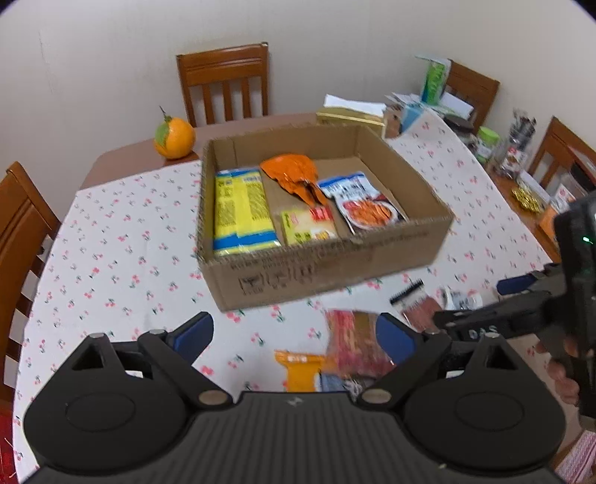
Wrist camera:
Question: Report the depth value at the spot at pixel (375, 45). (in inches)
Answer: Around 41.2 in.

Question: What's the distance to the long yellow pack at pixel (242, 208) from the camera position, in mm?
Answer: I'd say 320 mm.

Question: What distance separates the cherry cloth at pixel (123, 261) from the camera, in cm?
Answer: Roughly 31.0 cm.

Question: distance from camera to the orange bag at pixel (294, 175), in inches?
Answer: Looks like 14.4 in.

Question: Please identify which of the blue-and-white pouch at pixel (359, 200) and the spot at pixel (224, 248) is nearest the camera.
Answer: the spot at pixel (224, 248)

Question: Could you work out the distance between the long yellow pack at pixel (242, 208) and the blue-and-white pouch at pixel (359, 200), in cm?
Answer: The distance is about 14.5 cm.

